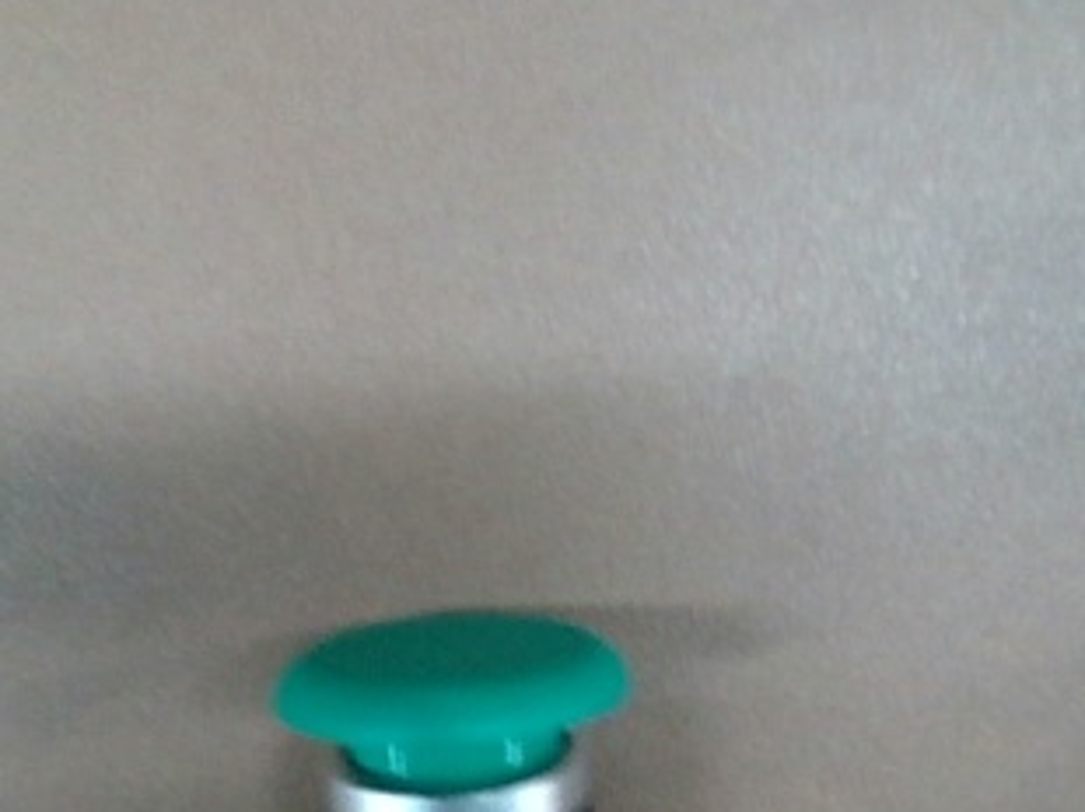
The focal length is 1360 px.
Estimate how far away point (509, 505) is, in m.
0.166
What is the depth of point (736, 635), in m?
0.168
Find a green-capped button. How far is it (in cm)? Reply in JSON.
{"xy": [446, 701], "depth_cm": 13.4}
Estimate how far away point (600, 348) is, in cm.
16.4
